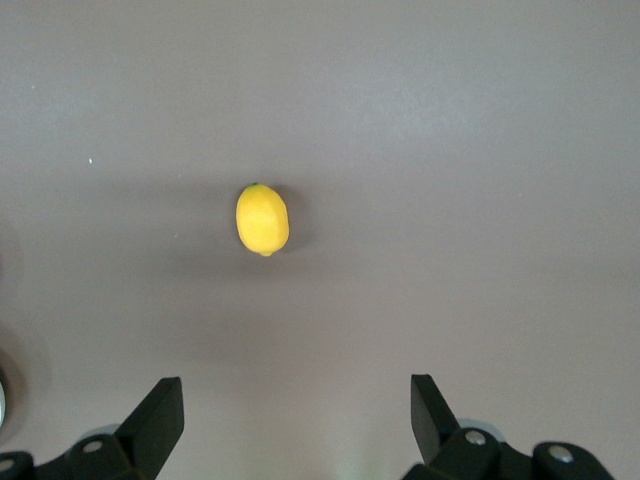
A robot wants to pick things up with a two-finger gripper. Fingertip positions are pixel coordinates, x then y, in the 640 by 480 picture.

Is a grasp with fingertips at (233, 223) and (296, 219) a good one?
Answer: Yes

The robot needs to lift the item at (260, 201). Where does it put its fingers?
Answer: [[232, 219], [296, 219]]

